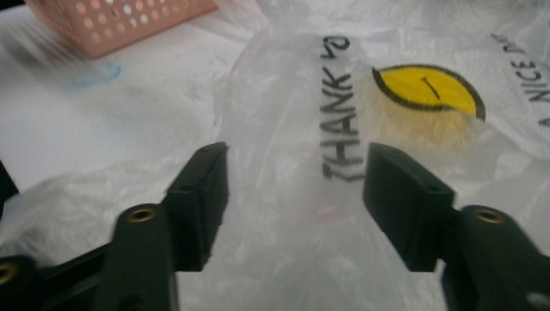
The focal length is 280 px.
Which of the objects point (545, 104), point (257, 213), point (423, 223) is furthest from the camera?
point (545, 104)

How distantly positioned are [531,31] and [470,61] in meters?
0.090

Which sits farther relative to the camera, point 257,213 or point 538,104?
point 538,104

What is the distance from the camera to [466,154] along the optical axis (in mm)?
189

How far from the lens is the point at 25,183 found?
0.199m

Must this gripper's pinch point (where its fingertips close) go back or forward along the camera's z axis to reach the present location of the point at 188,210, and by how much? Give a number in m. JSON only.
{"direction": "back", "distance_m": 0.040}

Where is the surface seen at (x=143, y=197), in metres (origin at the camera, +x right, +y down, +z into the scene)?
(-0.086, 0.028, 0.185)

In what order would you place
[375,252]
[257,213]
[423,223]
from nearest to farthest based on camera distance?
[423,223], [375,252], [257,213]

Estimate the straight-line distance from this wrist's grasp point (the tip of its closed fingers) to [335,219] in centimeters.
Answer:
6.6

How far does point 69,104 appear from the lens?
10.33 inches

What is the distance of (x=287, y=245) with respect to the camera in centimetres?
15.6

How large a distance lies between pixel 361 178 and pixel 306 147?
1.77 inches

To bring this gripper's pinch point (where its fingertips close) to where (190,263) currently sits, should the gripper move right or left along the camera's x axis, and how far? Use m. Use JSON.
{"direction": "left", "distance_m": 0.032}

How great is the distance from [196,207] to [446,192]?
6.3cm

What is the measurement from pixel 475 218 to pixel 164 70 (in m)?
0.299

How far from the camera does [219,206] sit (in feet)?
0.301

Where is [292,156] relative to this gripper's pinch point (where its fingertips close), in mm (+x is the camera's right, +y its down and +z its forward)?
(4, -6, 88)

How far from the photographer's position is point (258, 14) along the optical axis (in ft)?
1.239

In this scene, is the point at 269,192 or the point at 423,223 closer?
the point at 423,223

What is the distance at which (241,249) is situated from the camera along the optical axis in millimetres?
156

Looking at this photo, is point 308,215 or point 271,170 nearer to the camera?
point 308,215

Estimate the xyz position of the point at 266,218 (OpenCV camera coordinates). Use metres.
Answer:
(-0.005, 0.038, 0.169)

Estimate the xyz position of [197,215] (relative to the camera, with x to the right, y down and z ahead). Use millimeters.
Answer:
(-20, 16, 74)

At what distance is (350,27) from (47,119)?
12.67 inches

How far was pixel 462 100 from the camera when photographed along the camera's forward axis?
0.743 feet

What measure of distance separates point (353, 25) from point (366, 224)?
260 millimetres

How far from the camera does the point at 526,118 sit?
0.208 metres
